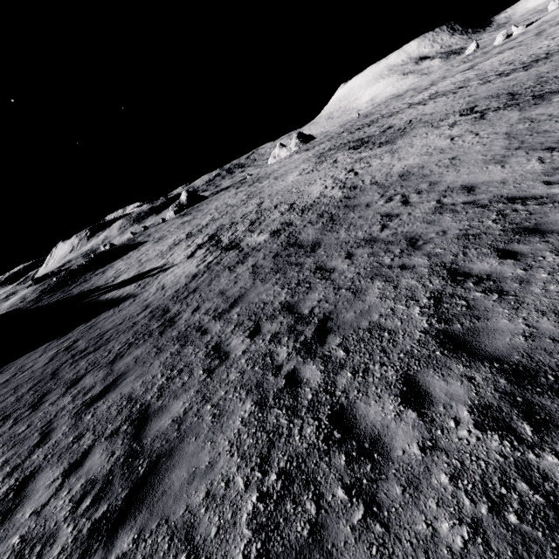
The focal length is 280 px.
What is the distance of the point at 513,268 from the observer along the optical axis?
17.5 ft

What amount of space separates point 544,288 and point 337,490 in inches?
179

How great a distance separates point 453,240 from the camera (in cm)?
730

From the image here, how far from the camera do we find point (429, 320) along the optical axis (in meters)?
4.95

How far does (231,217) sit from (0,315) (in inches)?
1158

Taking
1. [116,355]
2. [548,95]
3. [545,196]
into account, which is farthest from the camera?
[548,95]

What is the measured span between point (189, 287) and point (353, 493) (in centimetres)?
1189

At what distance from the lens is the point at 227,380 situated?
18.6 ft

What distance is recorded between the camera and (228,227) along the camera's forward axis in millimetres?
25453

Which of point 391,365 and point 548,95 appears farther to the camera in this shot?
point 548,95

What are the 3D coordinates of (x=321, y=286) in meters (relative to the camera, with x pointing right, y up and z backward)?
(1.20, -0.19, -7.93)

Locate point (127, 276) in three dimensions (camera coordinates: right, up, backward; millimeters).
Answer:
(-13987, 282, -25797)

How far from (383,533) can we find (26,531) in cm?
505

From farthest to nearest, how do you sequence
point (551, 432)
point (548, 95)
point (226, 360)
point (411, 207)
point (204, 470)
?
point (548, 95), point (411, 207), point (226, 360), point (204, 470), point (551, 432)

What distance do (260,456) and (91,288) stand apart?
102 feet

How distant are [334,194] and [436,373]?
1582cm

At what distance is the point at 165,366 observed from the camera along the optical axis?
721cm

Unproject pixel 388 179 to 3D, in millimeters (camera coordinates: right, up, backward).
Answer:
(6052, 5566, -15555)

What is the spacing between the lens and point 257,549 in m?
2.84

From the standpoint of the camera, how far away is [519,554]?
2.19 m

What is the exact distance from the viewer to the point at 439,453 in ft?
9.95

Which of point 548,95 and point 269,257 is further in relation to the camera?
point 548,95

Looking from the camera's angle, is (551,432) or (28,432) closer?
(551,432)
